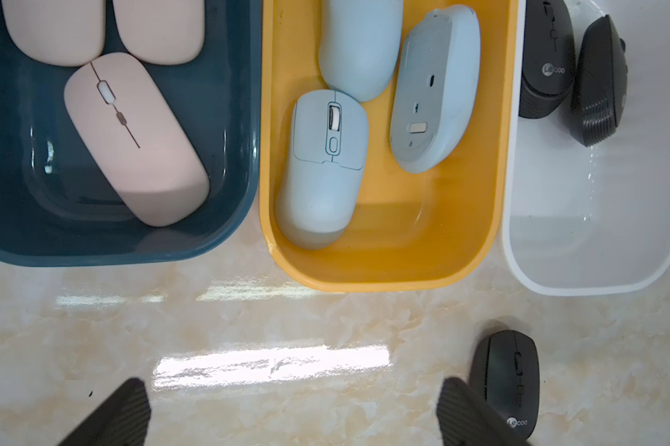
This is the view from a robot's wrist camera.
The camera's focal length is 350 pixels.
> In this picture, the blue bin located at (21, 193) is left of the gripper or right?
left
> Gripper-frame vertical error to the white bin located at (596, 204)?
5.5cm down
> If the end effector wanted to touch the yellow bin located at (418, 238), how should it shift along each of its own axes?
10.0cm to the right, then 6.3cm down, then 17.9cm forward
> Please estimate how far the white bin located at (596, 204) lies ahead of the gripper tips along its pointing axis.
approx. 22.2cm
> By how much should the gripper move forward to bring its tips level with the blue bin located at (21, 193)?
approx. 13.9cm
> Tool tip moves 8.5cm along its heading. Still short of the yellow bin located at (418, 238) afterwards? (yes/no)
yes
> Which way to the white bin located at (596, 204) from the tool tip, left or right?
right
